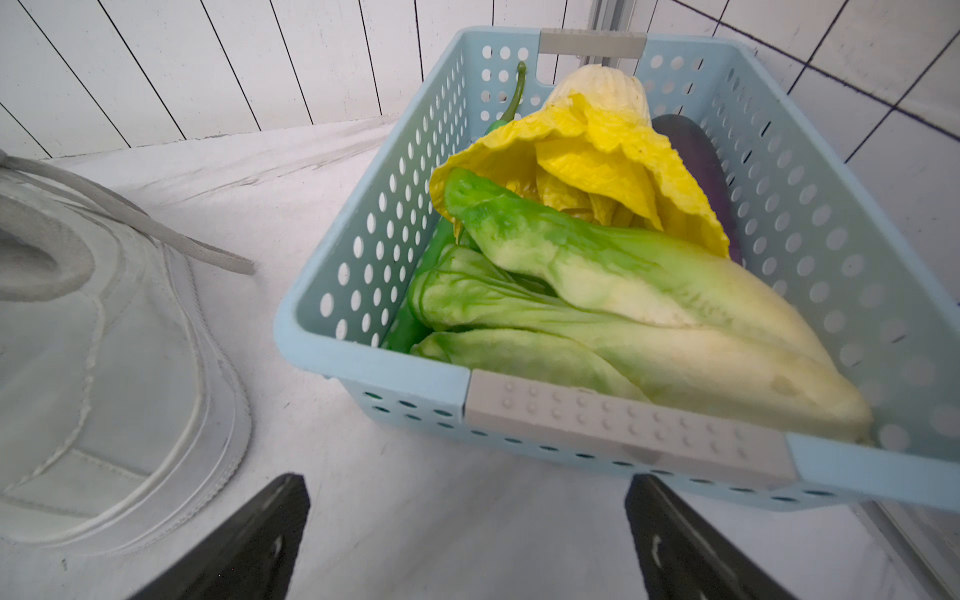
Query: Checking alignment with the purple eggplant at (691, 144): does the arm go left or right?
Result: Right.
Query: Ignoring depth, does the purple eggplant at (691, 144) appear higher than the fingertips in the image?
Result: Yes.
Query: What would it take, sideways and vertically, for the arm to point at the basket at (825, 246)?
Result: 151 mm to the right and 43 mm up.
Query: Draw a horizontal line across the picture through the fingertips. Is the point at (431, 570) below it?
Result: Yes.
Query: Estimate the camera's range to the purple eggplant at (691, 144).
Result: Approx. 230 mm.
